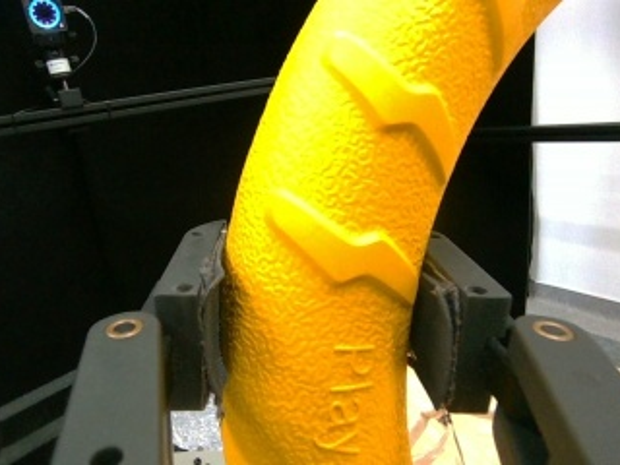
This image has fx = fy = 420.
How far from the camera would you say the surface at [61, 179] is?
[A] 19.0 inches
[B] 37.3 inches
[C] 26.6 inches
B
What is the distance between the camera and the surface at [82, 278]?
[A] 156.8 inches
[B] 99.6 inches
[C] 63.3 inches
[D] 40.2 inches
D
Estimate depth: the surface at [117, 369].
[A] 1.2 inches
[B] 2.4 inches
B
What's the range from the camera to the surface at [175, 134]?
[A] 22.0 inches
[B] 80.5 inches
[C] 42.0 inches
[D] 11.5 inches
C
Camera-to-surface at [248, 49] range?
[A] 44.0 inches
[B] 22.2 inches
A
Depth check: is the surface at [200, 283] in front of the surface at [12, 372] from the camera's point of view?
[A] Yes
[B] No
A
Distance between the surface at [82, 278] and the surface at [117, 369] please
[A] 61.8 inches
[B] 43.8 inches
[C] 31.0 inches
B
